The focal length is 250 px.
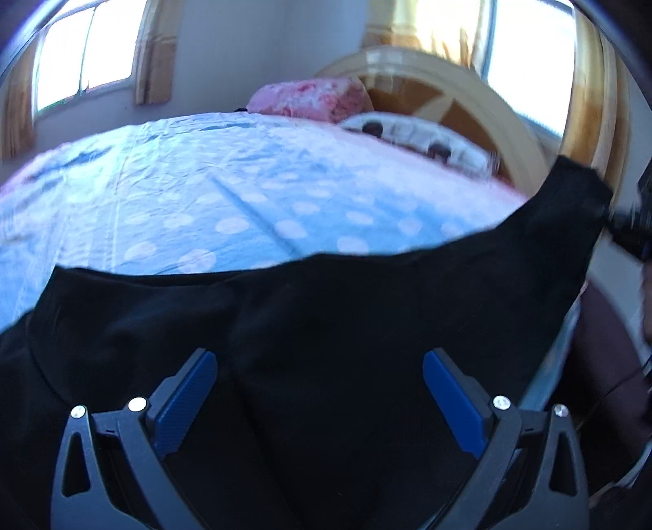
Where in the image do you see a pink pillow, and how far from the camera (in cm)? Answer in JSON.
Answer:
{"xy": [310, 100], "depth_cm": 95.1}

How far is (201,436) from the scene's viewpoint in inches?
3.42

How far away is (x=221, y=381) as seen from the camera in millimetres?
108

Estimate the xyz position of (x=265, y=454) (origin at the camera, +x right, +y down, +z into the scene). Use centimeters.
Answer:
(-2.4, 7.9, 9.0)

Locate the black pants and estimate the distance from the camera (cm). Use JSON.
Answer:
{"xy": [326, 310], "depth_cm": 15.2}

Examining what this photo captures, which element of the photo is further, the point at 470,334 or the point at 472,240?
the point at 472,240

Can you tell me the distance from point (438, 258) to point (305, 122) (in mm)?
841

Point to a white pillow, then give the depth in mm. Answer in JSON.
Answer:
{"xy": [412, 135], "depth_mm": 729}

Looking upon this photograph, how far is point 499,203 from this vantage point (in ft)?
1.263

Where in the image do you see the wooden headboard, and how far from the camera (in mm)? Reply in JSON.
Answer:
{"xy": [481, 106], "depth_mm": 704}

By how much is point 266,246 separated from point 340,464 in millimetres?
167

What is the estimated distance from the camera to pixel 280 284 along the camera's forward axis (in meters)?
0.158

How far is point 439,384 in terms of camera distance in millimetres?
87

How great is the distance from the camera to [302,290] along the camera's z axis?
15.5 centimetres

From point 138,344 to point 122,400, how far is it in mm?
33

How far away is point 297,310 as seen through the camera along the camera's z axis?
14.8 centimetres

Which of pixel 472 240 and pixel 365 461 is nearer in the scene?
pixel 365 461

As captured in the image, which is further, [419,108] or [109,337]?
[419,108]

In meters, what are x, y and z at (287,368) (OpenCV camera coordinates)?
(-0.016, 0.047, 0.123)

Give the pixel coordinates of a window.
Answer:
(86,53)

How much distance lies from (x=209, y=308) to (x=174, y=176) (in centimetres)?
27.1

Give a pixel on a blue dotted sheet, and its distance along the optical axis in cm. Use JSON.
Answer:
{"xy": [212, 192], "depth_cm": 26.8}

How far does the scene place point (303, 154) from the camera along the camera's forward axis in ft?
1.473
